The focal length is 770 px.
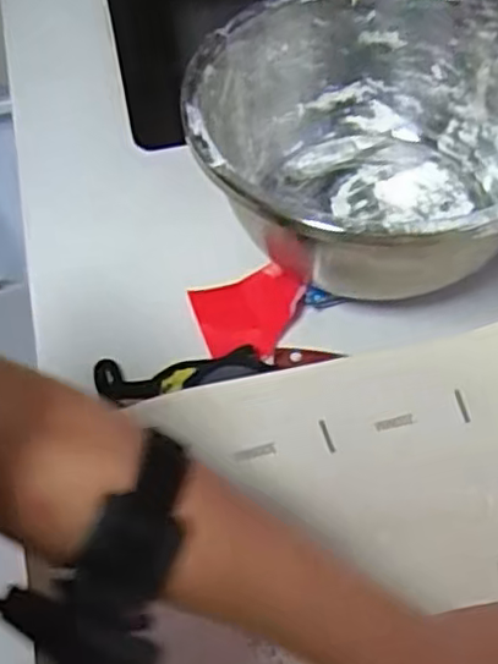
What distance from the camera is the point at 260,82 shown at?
0.597 m

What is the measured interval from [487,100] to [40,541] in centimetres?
45.7

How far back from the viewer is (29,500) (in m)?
0.298

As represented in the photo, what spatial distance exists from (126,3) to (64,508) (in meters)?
0.805

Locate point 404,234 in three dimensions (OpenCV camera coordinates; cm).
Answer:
(8.5, -5.2, 43.1)

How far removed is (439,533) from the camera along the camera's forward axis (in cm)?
46.3

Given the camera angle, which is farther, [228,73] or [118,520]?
[228,73]

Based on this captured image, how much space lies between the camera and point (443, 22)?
0.586 m

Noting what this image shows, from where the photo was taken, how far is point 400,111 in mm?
637

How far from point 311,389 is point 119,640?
0.764 ft

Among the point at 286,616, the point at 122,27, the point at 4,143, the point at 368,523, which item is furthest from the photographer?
the point at 122,27

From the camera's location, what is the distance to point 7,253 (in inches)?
35.14

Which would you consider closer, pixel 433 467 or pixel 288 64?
pixel 433 467

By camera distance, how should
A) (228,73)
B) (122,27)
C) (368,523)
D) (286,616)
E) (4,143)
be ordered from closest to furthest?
1. (286,616)
2. (368,523)
3. (228,73)
4. (4,143)
5. (122,27)

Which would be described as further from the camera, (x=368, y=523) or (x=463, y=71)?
(x=463, y=71)

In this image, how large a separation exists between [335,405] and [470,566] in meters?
0.130

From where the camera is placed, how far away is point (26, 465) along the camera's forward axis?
292 millimetres

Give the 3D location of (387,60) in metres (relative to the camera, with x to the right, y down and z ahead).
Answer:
(0.104, -0.202, 0.615)

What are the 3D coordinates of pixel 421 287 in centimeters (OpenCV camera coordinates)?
(11.4, -2.7, 51.7)

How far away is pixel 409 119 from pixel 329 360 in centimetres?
23.9

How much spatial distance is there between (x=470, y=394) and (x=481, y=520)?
85 millimetres

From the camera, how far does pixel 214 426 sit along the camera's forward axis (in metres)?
0.474

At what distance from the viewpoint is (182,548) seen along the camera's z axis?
0.295 meters
